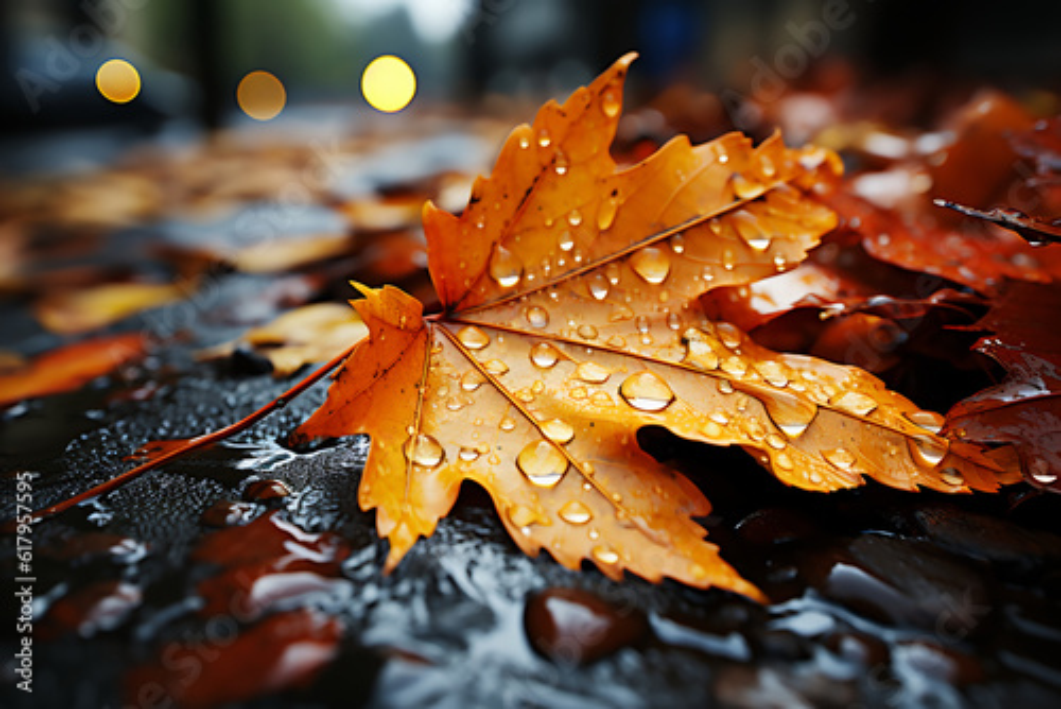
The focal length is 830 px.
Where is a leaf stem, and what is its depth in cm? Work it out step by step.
Position in the image: (200, 438)
Edges: (35, 519), (357, 344)
Span in pixels = √((357 - 35)² + (519 - 344)²) = 366 px
Physical span ≈ 4.3 cm
Depth = focal length · physical span / span in pixels = 830 · 4.3 / 366 = 9.8 cm
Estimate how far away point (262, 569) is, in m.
0.083
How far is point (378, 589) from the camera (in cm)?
8.2
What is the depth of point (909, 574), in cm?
8.2
